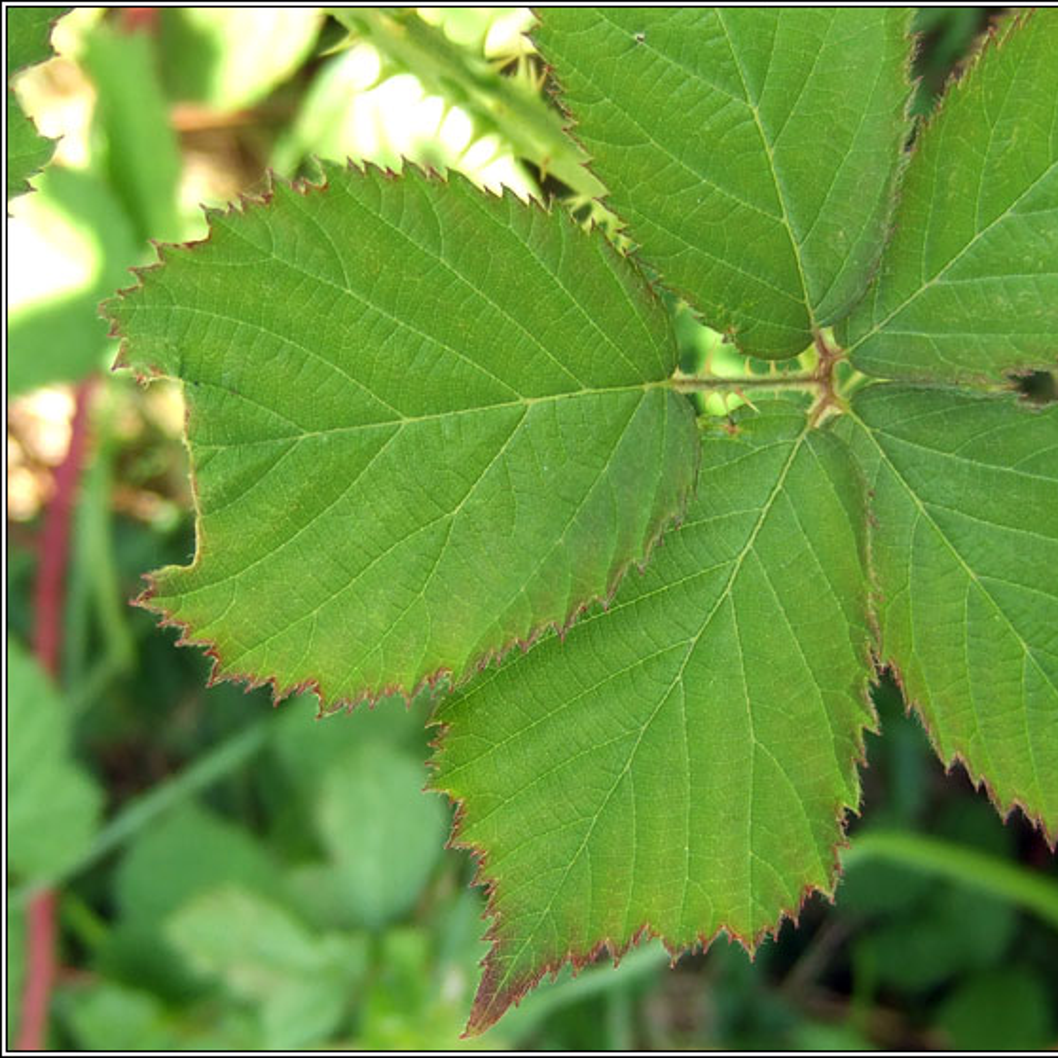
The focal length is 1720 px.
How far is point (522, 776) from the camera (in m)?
0.166
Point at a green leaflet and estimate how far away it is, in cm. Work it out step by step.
Position in the image: (679, 729)
Opposite edges: (486, 1024), (850, 461)
Apparent size = sqrt((850 - 486)**2 + (1024 - 461)**2) = 670 px
Real size ~ 6.5 cm
Distance from the camera = focal length * real size / apparent size = 1720 * 6.5 / 670 = 16.7 cm
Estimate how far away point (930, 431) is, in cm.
17.0
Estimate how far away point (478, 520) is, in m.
0.158
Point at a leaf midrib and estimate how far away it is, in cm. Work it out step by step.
Position in the image: (656, 711)
Opposite edges: (509, 977), (808, 427)
Apparent size = sqrt((808 - 509)**2 + (977 - 427)**2) = 626 px
Real size ~ 6.0 cm
Distance from the camera = focal length * real size / apparent size = 1720 * 6.0 / 626 = 16.5 cm
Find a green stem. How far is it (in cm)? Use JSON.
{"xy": [994, 882], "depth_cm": 25.1}
